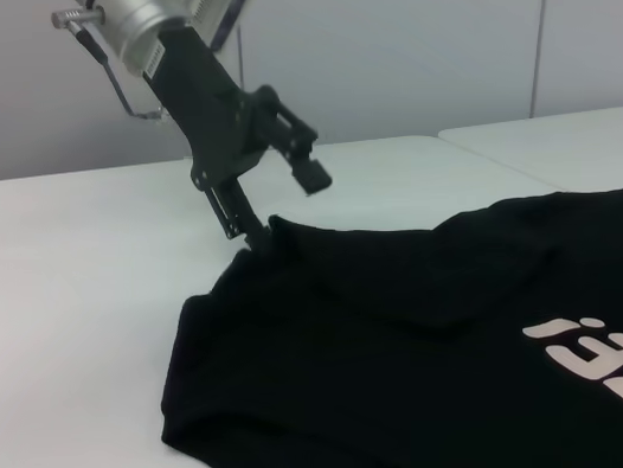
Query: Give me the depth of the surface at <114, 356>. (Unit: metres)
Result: approx. 0.414 meters
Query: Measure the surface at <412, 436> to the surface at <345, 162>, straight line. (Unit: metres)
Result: approx. 0.465 meters
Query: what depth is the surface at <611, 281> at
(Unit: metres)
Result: approx. 0.475 meters
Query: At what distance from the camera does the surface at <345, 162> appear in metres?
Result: approx. 0.762 meters
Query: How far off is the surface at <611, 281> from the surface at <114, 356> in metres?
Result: approx. 0.320 meters
